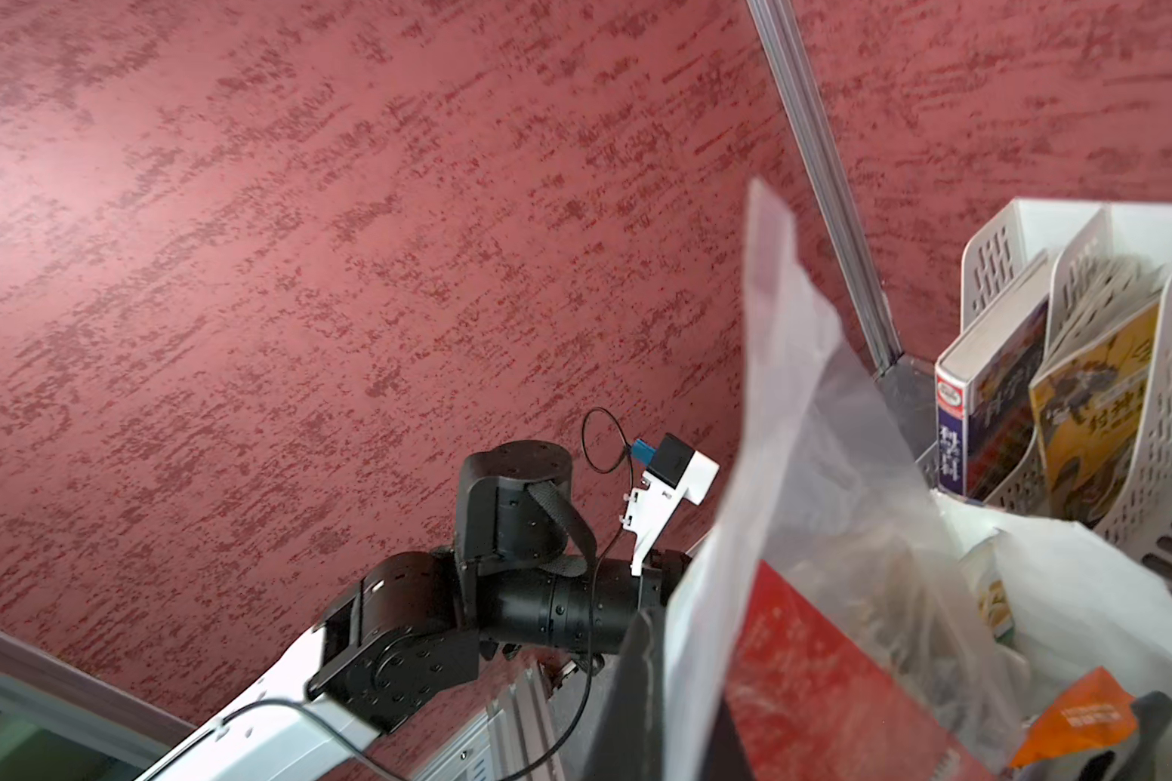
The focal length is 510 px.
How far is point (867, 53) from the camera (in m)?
0.56
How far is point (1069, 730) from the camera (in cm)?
24.8
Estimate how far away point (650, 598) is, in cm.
32.1
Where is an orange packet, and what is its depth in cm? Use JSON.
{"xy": [1087, 720], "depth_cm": 24.9}
